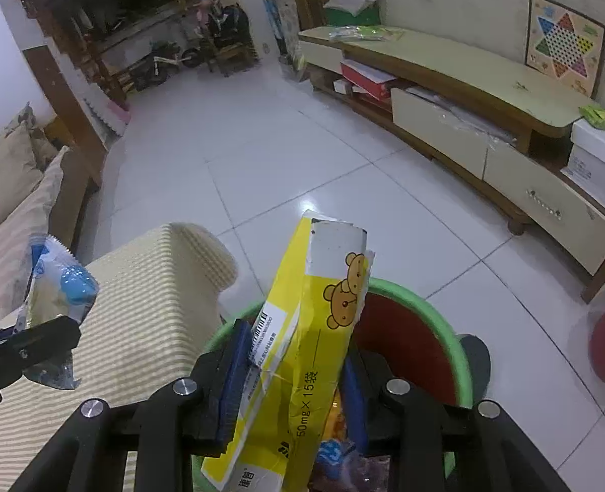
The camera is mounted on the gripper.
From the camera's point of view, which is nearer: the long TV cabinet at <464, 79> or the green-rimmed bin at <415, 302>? The green-rimmed bin.
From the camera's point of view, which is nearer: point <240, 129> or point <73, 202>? Point <73, 202>.
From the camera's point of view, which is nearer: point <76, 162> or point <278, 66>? Point <76, 162>.
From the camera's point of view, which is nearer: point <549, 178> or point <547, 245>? Point <549, 178>.
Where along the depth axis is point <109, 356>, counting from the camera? About 321mm.
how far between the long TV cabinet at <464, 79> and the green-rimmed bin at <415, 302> About 818mm.
